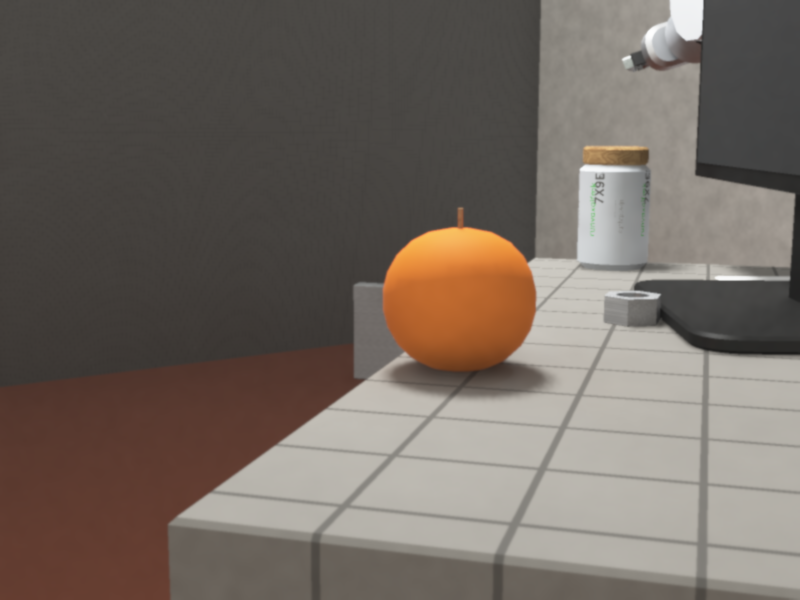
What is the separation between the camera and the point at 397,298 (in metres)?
0.50

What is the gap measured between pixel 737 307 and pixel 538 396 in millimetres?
234

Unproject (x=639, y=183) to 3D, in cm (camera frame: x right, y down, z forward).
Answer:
(20.1, -9.8, 88.1)

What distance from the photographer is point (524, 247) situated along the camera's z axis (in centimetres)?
483.1

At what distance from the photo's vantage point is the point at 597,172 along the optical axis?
882 mm

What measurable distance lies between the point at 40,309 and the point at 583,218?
3117mm

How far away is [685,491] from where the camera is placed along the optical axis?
34.8 centimetres

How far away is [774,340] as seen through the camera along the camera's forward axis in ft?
1.83

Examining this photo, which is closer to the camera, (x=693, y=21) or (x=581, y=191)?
(x=581, y=191)

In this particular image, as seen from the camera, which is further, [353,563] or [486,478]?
[486,478]

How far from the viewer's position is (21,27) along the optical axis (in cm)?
351.4

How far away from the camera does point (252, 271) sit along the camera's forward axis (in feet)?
13.45

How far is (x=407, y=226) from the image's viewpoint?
446.5 centimetres

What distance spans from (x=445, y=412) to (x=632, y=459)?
9.1 centimetres

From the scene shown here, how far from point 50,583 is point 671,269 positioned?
62.70 inches

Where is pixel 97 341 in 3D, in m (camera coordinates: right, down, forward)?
(-1.097, 0.150, 3.801)

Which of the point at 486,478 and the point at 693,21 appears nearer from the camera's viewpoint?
the point at 486,478

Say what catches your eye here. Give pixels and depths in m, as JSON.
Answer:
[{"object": "jar", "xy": [614, 208], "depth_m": 0.881}]
